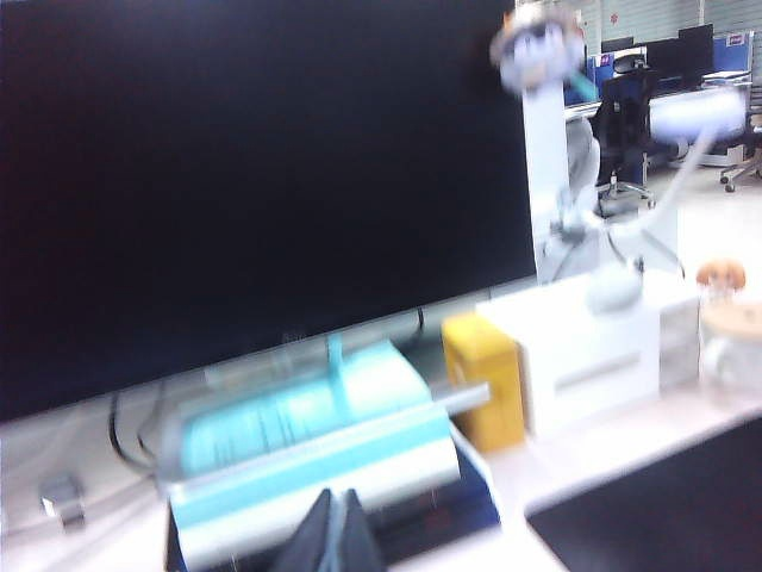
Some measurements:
Operator: In a straight line, how far is the monitor at column 236, row 178 from the fingertips, in mm? Just the number.
Robot: 399
